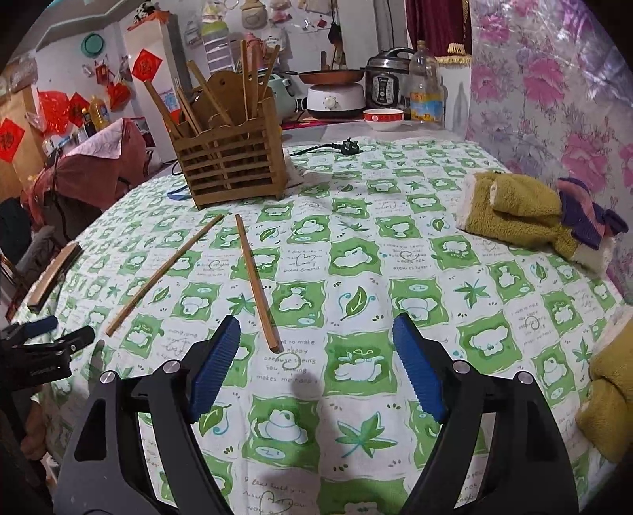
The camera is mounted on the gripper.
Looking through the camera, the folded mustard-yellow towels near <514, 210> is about 17.9 cm away.
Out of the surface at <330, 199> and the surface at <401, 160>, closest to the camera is the surface at <330, 199>.
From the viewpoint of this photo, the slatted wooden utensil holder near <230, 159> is 29.6 cm away.
